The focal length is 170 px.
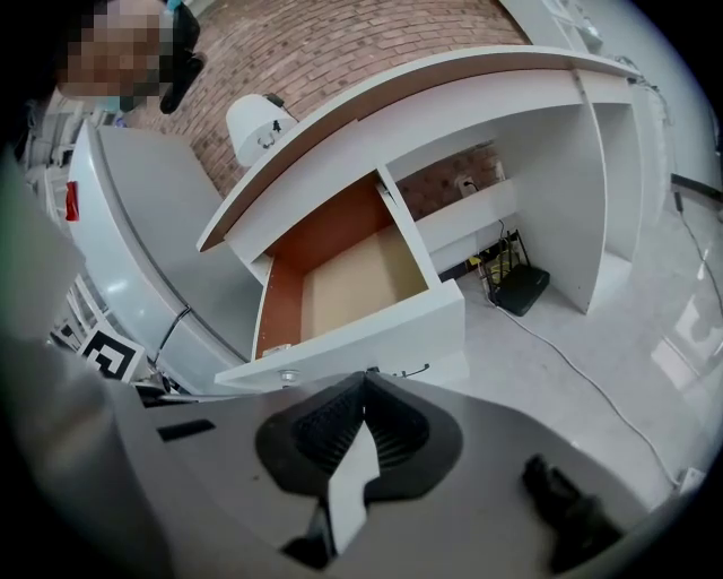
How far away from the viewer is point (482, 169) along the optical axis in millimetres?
665

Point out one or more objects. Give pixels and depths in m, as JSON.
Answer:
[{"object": "black box", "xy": [521, 287], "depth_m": 0.575}, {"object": "drawer", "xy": [350, 283], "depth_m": 0.343}]

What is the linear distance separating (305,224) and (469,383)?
672mm

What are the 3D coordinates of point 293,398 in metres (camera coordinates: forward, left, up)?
(0.065, 0.032, -0.050)

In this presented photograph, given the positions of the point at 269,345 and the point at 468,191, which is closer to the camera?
the point at 269,345

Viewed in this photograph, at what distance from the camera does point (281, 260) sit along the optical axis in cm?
39.0

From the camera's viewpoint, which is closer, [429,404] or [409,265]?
[429,404]

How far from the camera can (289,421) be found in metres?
0.05

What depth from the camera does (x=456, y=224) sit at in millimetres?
626

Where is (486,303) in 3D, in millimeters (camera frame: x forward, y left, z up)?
(674, -543, -73)

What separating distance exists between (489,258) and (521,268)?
22.5cm

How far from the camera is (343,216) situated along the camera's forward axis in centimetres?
33.7

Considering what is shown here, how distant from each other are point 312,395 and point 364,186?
1.063 ft

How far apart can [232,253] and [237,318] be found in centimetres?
28.5

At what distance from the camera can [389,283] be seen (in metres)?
0.29

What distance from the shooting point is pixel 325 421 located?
2.54 inches

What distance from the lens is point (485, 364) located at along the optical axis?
0.49m
